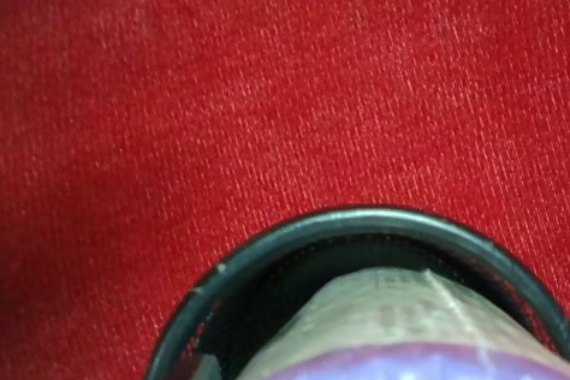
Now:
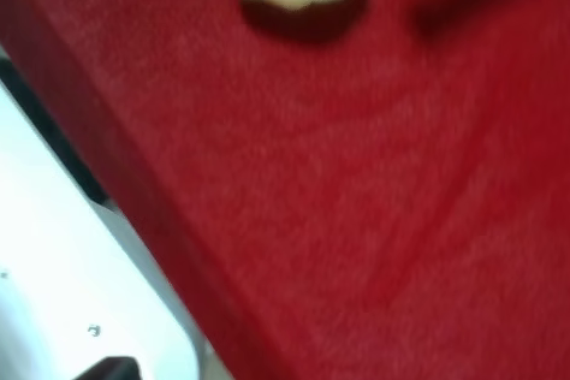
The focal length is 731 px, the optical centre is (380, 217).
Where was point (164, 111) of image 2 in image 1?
out of view
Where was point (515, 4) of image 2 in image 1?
out of view
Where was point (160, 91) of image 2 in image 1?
out of view
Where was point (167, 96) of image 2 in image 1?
out of view
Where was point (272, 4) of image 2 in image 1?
out of view
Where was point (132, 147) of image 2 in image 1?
out of view
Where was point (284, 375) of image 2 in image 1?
out of view
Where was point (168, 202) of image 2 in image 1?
out of view
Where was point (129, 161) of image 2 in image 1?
out of view
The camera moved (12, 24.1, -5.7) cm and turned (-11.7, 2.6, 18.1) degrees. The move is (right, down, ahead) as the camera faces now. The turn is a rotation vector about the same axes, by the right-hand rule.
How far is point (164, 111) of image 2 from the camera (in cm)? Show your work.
Match in image 1: out of view, so can't triangulate
Depth: about 32.9 cm
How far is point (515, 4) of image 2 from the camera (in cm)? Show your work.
Match in image 1: out of view, so can't triangulate
Depth: about 33.2 cm
